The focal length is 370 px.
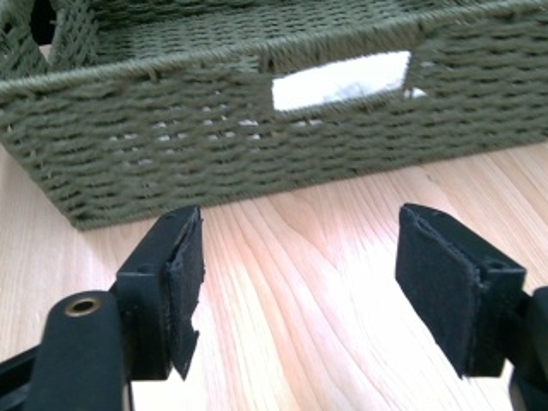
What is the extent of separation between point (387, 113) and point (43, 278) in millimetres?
251

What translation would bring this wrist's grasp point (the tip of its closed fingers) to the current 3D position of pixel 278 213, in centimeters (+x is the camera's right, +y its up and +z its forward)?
(-0.4, 0.1, 15.8)

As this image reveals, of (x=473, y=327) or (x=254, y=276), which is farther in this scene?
(x=254, y=276)

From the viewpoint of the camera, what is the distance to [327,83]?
0.33 meters

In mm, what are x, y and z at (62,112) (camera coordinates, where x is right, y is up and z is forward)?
(-109, 48, 189)

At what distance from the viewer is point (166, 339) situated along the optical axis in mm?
74

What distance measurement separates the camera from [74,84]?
0.18 m

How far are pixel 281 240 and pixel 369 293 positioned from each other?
0.07 m

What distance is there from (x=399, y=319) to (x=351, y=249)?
0.175ft

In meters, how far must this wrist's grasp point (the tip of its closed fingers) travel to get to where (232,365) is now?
0.14

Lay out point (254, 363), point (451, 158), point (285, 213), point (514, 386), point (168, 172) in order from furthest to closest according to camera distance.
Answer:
point (451, 158) > point (285, 213) > point (168, 172) > point (254, 363) > point (514, 386)

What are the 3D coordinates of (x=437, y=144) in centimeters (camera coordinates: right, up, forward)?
(12.1, 4.5, 27.8)

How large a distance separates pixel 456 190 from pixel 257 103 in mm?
166

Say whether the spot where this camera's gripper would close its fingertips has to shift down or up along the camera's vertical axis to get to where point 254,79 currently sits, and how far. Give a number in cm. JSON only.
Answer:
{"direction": "up", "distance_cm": 7.5}

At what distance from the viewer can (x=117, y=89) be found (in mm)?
187

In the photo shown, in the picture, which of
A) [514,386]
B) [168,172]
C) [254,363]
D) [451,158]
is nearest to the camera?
[514,386]

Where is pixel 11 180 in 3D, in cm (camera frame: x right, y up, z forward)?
(-20.8, 2.0, 29.0)

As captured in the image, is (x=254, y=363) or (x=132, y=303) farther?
(x=254, y=363)

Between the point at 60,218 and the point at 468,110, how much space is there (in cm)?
30.0

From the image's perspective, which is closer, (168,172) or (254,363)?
(254,363)

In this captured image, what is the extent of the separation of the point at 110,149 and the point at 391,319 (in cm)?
19.5

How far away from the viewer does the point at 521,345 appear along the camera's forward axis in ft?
0.22

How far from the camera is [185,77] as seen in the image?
0.19m

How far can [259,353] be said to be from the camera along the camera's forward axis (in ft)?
0.71

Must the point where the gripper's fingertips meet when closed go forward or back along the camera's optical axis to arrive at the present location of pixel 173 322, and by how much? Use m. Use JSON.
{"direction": "back", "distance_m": 0.037}

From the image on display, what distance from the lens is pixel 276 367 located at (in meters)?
0.21

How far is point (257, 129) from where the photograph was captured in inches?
8.99
